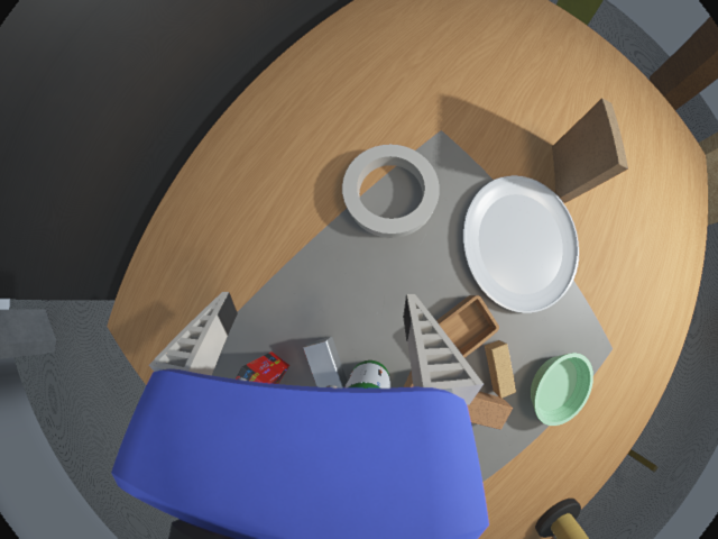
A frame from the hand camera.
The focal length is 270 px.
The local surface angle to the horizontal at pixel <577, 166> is 90 deg.
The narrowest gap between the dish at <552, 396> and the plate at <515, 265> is 6 cm.
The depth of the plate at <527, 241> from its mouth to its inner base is 1 cm.
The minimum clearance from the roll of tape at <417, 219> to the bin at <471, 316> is 10 cm.
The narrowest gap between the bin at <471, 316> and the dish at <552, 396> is 9 cm.
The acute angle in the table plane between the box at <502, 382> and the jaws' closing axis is 74 deg.
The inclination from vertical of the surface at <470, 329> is 90 deg.
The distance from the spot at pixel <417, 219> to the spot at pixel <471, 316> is 13 cm.
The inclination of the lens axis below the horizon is 83 deg.
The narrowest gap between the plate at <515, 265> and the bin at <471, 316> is 1 cm.
